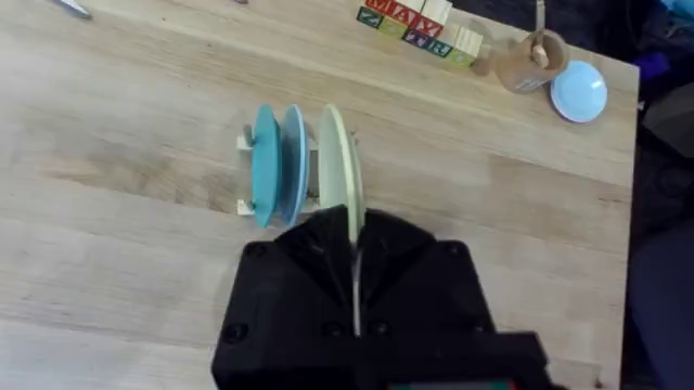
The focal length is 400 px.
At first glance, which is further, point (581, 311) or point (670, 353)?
point (670, 353)

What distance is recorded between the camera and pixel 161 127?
0.414 meters

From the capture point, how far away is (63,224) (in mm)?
383

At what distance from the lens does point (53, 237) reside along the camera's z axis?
380 mm

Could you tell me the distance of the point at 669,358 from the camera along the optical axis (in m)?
0.914

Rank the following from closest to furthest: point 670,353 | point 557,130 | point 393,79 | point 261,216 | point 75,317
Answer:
point 261,216, point 75,317, point 393,79, point 557,130, point 670,353

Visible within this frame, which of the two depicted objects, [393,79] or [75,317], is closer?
[75,317]

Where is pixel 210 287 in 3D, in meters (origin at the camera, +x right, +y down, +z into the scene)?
(-0.143, 0.100, 0.402)

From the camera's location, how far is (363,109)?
1.520 ft

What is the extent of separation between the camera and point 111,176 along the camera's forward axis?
0.398 m

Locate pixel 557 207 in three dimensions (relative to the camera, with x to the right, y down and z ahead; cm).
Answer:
(25.9, 2.3, 49.8)

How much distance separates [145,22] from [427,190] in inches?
14.24

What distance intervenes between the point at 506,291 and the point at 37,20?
587 mm

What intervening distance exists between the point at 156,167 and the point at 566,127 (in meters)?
0.497

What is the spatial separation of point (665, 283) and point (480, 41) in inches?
33.49

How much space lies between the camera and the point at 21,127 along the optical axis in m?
0.387

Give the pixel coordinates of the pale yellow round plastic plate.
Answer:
(339, 163)

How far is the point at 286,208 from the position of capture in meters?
0.339
